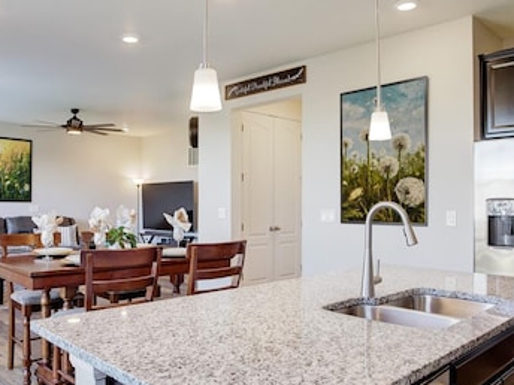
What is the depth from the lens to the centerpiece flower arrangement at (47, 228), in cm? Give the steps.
Edges: (47, 213), (47, 247)
Physical size across the view ≈ 24.9 cm
Size in pixels = 247 − 213 = 34 px
Focal length ≈ 470 px
Distance from the camera = focal length × physical size ÷ size in pixels = 470 × 24.9 ÷ 34 = 344.2 cm
